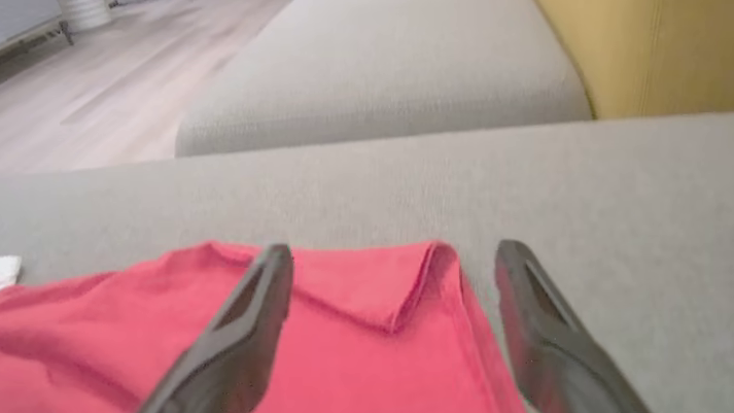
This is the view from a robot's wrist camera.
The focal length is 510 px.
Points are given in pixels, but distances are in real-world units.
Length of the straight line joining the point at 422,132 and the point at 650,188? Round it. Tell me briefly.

Straight line: 0.33 m.

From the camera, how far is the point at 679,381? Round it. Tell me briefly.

The camera is 0.21 m from the point at 679,381.

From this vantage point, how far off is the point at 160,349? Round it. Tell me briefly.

0.26 m or so.

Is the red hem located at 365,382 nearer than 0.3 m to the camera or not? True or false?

True.

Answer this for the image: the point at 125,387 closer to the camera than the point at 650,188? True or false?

True.

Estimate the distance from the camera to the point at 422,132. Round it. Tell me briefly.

The depth is 0.62 m.

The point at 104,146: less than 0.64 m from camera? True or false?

False.

